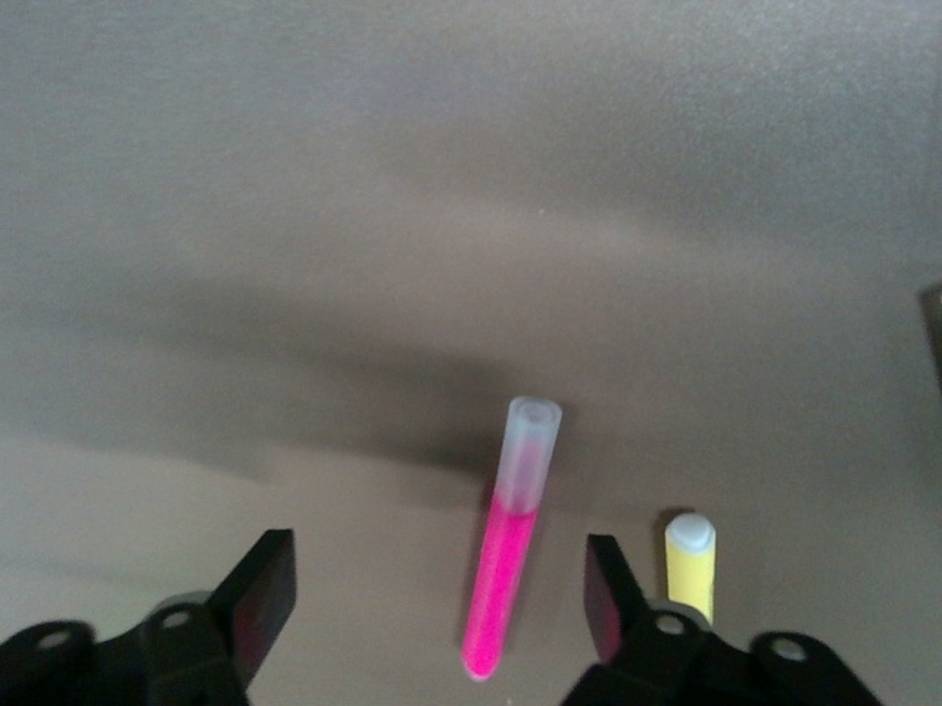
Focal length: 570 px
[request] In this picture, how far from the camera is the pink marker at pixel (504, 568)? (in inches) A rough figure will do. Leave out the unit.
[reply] 8
